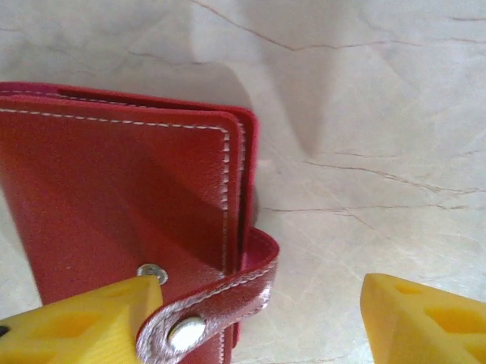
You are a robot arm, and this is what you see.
What would it take, sideways and vertically, for the arm to point at the shiny metal snap at 148,268? (in cm) Answer in JSON. Count right and up as positive. -> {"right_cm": -3.5, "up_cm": 0.1}
Along the gripper's pointing direction, how far is the fingertip plane from the shiny metal snap at 148,268? (in cm) Answer in JSON. -> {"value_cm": 0.7}
Is the strap less than 4.1 cm away from the gripper tips or not? Answer in JSON. -> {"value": true}
